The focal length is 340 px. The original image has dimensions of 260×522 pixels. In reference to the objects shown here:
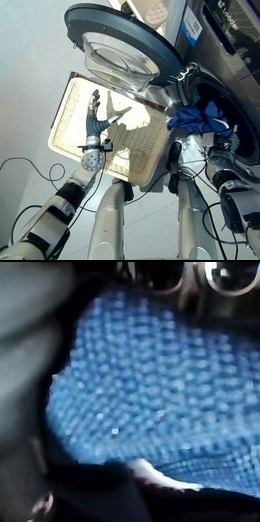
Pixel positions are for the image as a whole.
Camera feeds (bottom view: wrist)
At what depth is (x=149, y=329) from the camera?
6.3 centimetres

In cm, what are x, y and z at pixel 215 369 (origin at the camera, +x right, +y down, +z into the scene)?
(1.4, -0.3, 5.9)

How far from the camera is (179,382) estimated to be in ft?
0.192

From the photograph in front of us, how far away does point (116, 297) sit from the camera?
0.219ft

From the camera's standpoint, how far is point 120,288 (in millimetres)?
69

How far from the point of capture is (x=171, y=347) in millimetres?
61

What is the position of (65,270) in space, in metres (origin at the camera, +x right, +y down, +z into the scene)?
(-0.012, -0.022, 0.067)

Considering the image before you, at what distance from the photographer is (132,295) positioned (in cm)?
6.7

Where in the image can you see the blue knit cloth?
(245, 414)

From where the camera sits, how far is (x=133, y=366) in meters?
0.061

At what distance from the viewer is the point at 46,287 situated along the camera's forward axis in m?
0.063
